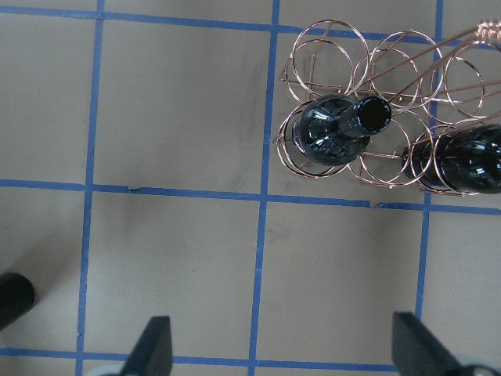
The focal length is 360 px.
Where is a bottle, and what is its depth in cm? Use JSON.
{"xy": [334, 128], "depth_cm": 32.4}
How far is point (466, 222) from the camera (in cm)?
53.0
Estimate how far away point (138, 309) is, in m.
0.515
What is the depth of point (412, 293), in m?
0.530
